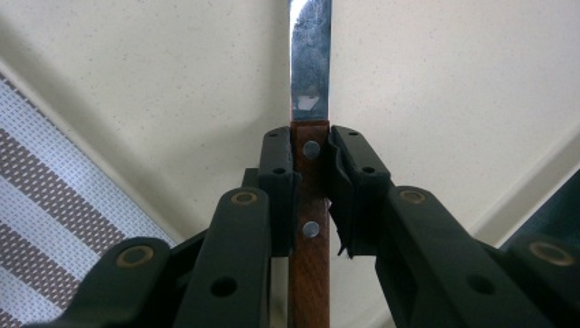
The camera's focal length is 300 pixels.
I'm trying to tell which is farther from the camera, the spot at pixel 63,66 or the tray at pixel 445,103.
The tray at pixel 445,103 is further away.
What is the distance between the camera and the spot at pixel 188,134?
Roughly 110 mm from the viewpoint.
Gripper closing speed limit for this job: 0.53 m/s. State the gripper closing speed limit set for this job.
The gripper closing speed limit is 0.53 m/s.
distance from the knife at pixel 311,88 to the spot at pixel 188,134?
Just about 48 mm.
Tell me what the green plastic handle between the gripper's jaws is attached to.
The handle is brown and looks like wood, not green plastic, and it is attached to a metal blade.
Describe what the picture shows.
A dark gripper is closed around the brown handle of a metal-bladed knife above a speckled cream tray, with a striped woven cloth or mat at the left.
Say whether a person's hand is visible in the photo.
No, none is visible.
